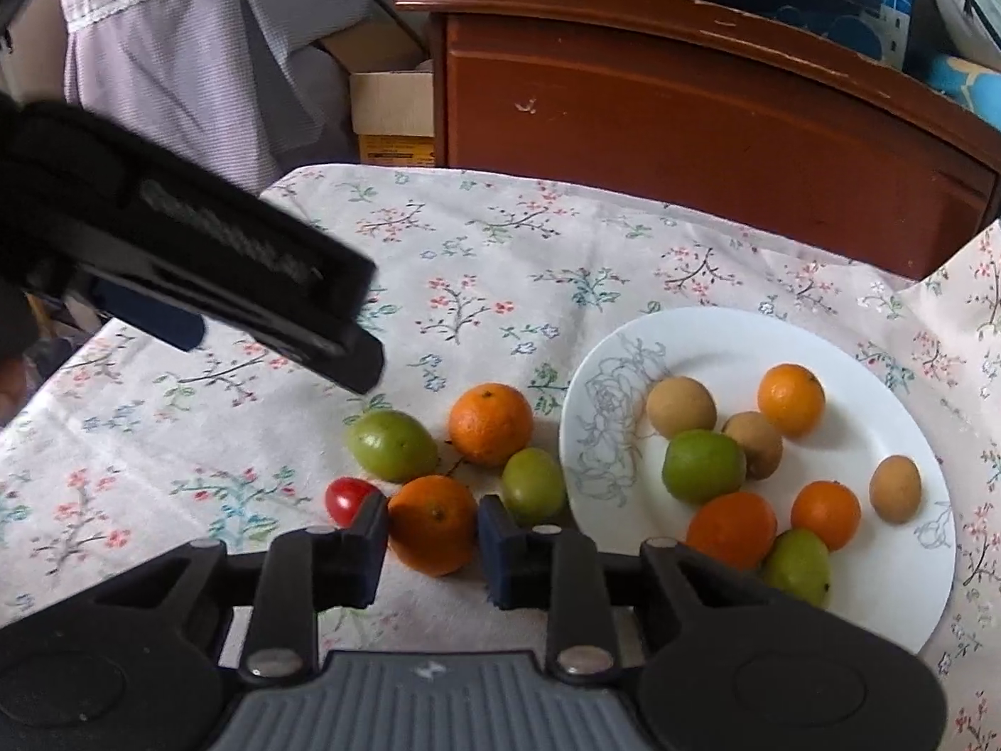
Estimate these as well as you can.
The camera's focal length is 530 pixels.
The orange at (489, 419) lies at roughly 197 millimetres from the camera.
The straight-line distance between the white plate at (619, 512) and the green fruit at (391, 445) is 87 millimetres.
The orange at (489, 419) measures 33 millimetres across.
